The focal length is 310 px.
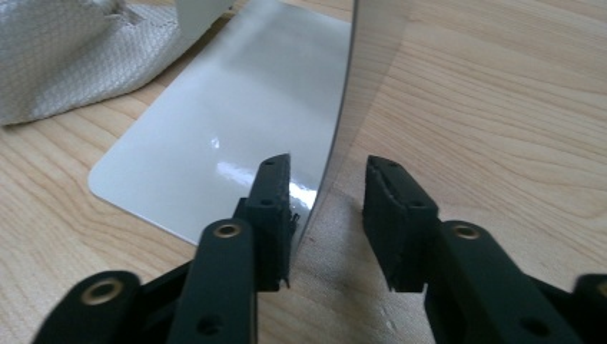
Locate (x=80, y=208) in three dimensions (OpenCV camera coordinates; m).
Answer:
(-0.081, 0.013, 0.113)

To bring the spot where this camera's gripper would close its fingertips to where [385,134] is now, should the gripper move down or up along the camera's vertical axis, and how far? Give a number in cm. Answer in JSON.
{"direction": "up", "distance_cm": 2.2}

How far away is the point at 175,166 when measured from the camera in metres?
0.12

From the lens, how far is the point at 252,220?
7.1 cm

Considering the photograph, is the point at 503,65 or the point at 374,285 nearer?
the point at 374,285

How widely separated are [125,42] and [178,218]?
0.09 m

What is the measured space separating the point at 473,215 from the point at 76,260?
13.9 centimetres

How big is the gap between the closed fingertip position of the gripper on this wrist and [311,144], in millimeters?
25

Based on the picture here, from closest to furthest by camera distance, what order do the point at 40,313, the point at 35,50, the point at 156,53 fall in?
the point at 40,313 < the point at 35,50 < the point at 156,53

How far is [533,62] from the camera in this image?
6.13 inches

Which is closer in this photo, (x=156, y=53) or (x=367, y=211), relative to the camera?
(x=367, y=211)

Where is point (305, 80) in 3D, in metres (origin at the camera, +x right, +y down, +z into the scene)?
(0.001, -0.043, 0.147)

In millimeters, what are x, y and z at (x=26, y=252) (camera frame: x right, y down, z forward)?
(-94, 28, 105)

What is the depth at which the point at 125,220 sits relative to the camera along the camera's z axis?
0.11 meters

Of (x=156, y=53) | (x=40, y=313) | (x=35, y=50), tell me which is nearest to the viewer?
(x=40, y=313)

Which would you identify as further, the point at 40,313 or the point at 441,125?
the point at 441,125

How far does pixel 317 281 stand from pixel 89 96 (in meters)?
0.12

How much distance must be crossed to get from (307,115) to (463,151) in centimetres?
6.7

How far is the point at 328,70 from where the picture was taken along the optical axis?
0.15m

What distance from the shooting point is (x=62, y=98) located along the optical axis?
0.14 metres

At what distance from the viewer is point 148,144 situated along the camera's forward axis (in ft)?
0.42

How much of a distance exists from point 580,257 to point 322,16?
15.7 cm

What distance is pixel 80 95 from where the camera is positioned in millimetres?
136

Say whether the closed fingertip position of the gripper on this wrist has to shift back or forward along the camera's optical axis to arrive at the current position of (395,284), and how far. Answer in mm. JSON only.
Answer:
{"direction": "back", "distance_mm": 37}

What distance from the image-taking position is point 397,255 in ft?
0.24

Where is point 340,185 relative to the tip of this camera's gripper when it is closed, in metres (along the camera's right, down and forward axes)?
(0.005, -0.001, 0.007)

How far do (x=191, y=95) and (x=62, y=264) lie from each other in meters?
0.08
